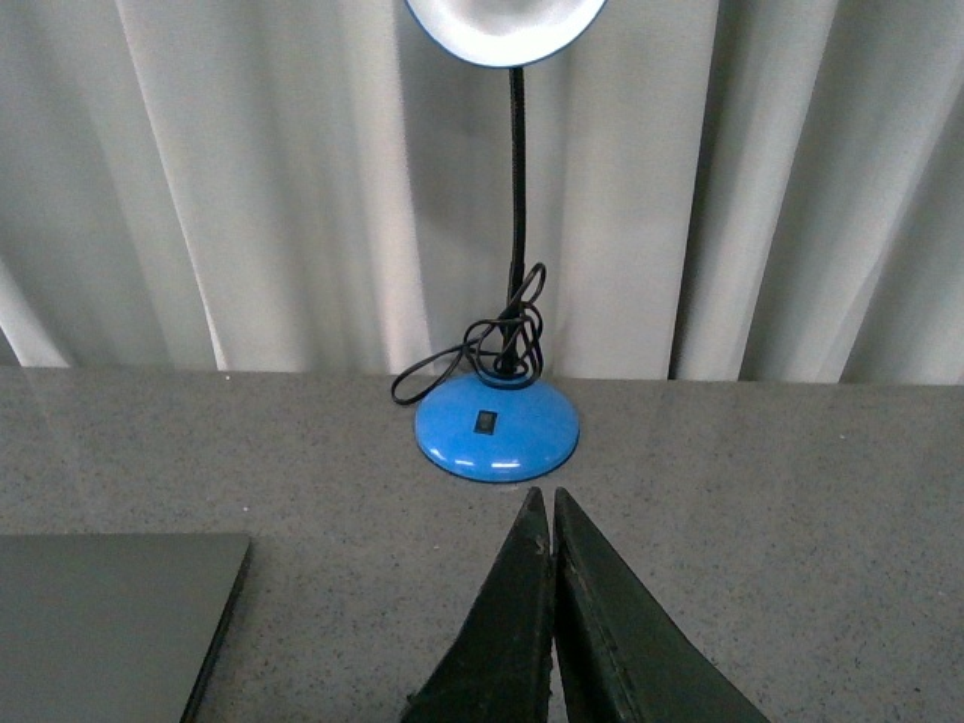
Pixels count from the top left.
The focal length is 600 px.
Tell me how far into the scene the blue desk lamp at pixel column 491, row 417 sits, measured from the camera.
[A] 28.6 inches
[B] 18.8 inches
B
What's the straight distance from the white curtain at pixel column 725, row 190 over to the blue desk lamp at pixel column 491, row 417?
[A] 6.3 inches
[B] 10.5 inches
B
